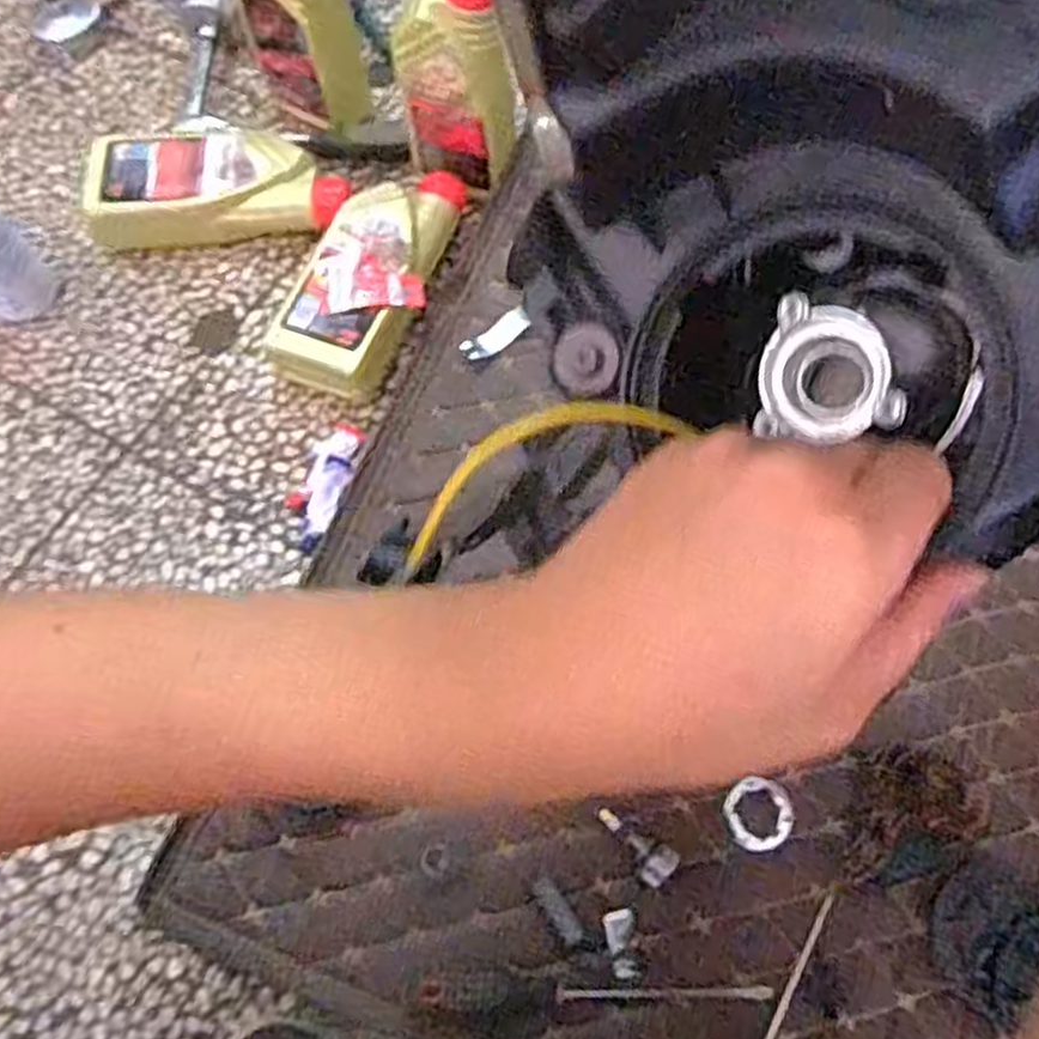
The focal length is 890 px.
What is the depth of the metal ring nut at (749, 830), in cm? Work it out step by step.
Endpoints: (757, 776), (757, 854)
Real size ≈ 6.0 cm
Apparent size = 854 - 776 = 78 px
Depth = focal length · real size / apparent size = 890 · 6.0 / 78 = 68.5 cm
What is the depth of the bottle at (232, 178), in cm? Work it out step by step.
Endpoints: (82, 214), (348, 181)
Real size ≈ 26.1 cm
Apparent size = √((348 - 82)² + (214 - 181)²) = 268 px
Depth = focal length · real size / apparent size = 890 · 26.1 / 268 = 86.7 cm
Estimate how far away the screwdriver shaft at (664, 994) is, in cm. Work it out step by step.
Endpoints: (555, 995), (774, 994)
Real size ≈ 15.6 cm
Apparent size = √((774 - 555)² + (995 - 994)²) = 219 px
Depth = focal length · real size / apparent size = 890 · 15.6 / 219 = 63.4 cm
